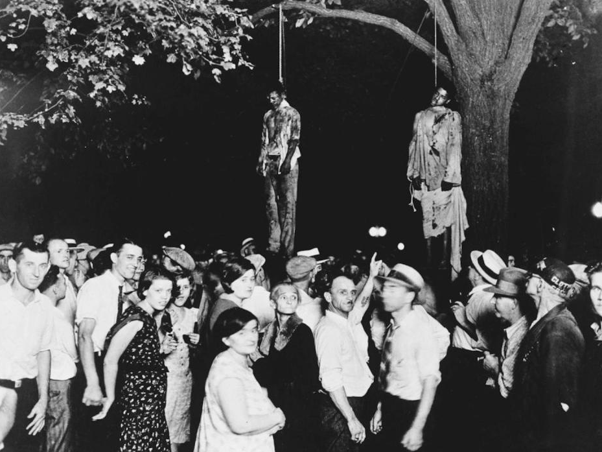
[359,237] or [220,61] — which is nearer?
[220,61]

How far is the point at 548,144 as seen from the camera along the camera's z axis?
54.9 ft

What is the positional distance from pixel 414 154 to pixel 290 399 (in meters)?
4.62

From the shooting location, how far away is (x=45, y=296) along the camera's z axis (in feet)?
18.2

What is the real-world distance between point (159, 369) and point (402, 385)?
1798 millimetres

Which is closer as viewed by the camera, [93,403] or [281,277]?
[93,403]

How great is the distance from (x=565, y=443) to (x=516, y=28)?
636 cm

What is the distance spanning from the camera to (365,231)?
641 inches

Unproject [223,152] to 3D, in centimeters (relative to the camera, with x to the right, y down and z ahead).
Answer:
(-179, -171, 1589)

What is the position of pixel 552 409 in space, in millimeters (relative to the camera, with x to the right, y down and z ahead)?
(1746, 1274, 4754)

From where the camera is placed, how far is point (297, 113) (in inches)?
356

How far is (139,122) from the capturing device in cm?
1416

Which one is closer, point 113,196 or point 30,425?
point 30,425

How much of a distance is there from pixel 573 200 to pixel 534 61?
3.35 metres

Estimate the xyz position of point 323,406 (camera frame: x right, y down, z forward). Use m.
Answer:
(0.17, 1.37, 5.23)

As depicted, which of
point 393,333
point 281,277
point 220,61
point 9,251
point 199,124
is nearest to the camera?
point 393,333

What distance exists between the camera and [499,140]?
9.37 m

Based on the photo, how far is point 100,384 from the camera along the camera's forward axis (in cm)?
598

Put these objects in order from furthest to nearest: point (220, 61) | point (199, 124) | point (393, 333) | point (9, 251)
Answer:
point (199, 124) > point (220, 61) > point (9, 251) > point (393, 333)

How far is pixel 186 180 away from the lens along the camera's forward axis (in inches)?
648

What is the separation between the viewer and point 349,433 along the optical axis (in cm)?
515

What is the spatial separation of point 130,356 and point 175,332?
38.1 inches

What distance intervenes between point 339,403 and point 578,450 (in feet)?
5.68
